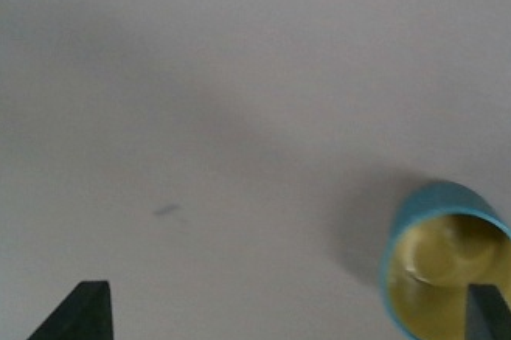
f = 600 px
does the tool need to go right to center on the cup at <454, 280>
Yes or no?
Answer: Yes
If we only count the gripper's forward direction, how far is the cup at <454, 280> from the fingertips? No need to be exact. Tell me briefly.
Answer: 10 inches from the fingertips.
